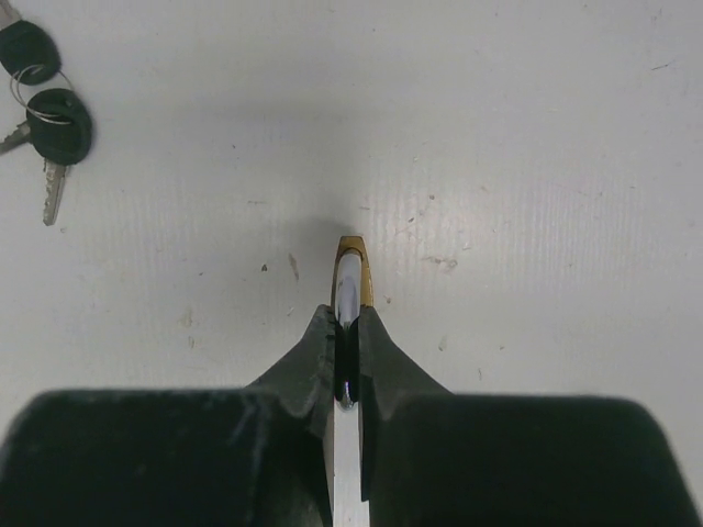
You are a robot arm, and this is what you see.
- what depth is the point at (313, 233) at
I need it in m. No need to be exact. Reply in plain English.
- In this image, the depth of the point at (313, 233) is roughly 0.24 metres.
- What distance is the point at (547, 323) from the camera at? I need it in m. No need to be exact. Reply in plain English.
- The z-distance from the camera to the point at (547, 323) is 0.25 metres.
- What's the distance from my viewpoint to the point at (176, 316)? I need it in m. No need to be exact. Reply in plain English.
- Seen from the camera, the point at (176, 316) lies at a depth of 0.24 metres.
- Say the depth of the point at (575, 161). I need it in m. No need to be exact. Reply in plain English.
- The scene depth at the point at (575, 161) is 0.24 metres.
